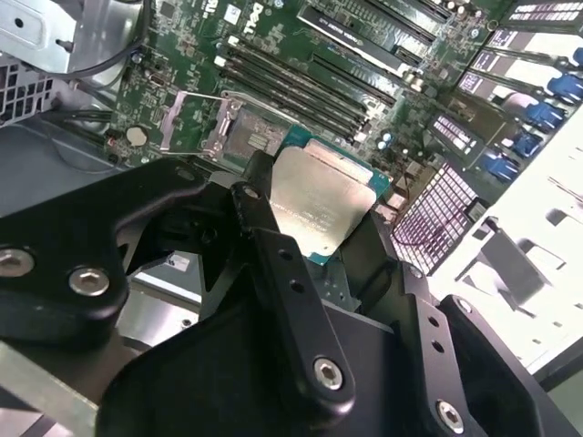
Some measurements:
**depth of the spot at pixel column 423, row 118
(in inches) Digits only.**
14.1

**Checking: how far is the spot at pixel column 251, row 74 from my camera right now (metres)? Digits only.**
0.339

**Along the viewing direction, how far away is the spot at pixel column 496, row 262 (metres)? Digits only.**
0.362

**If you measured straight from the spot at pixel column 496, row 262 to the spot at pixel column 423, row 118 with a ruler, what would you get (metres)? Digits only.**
0.163

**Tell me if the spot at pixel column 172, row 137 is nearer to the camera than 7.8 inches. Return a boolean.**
False

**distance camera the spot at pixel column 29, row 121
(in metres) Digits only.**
0.360

